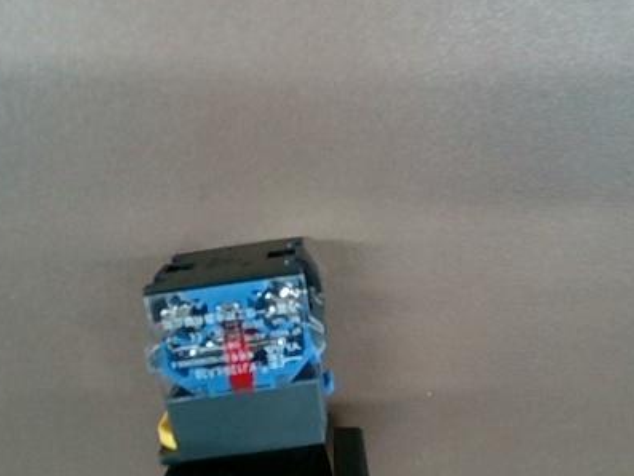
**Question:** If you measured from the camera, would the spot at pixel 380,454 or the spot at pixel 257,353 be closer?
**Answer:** spot at pixel 257,353

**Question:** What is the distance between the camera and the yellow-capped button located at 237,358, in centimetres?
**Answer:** 12.7

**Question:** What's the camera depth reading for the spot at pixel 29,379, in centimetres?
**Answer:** 15.5

